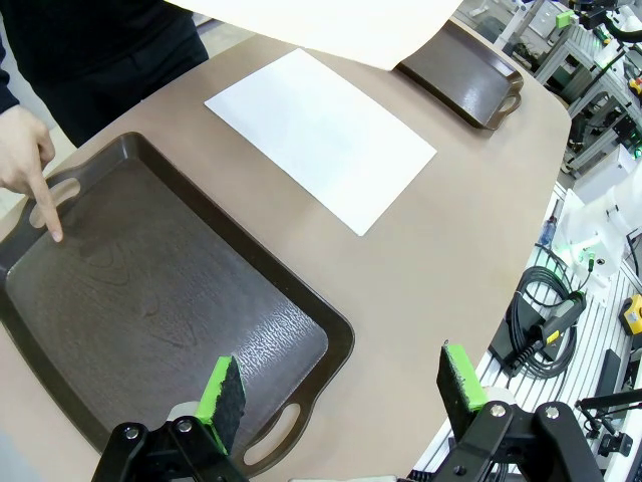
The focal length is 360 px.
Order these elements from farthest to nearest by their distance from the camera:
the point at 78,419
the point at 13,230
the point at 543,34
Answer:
the point at 543,34, the point at 13,230, the point at 78,419

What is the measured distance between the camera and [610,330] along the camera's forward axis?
27.05 inches

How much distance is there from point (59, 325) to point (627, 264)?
51.06 inches

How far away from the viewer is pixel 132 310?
1.179ft

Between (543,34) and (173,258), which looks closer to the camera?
(173,258)

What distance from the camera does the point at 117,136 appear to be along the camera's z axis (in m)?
0.438

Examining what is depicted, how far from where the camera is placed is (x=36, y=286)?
1.104 feet

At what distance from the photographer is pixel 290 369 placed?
1.233ft

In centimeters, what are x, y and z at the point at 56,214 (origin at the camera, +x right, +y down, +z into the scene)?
(-29.9, -3.4, 33.8)

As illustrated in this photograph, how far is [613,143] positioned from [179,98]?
2260 millimetres

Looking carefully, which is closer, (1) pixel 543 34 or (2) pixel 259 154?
(2) pixel 259 154

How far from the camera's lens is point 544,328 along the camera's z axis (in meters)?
0.592

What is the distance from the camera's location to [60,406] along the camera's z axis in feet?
0.919

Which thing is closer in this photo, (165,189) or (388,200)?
(165,189)

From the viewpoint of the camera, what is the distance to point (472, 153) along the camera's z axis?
570 mm

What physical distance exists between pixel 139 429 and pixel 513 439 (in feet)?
0.358

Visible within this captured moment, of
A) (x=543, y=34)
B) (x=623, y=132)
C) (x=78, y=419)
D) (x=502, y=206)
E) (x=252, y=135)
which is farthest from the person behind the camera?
(x=543, y=34)

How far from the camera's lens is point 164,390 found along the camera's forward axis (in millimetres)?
336

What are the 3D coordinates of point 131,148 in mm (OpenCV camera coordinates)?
(-243, -125, 418)

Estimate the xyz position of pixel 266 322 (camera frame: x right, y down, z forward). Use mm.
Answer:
(-57, 86, 389)

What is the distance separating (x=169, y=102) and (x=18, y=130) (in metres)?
0.237

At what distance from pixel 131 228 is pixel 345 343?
28.2cm

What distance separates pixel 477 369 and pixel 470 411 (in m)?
0.564
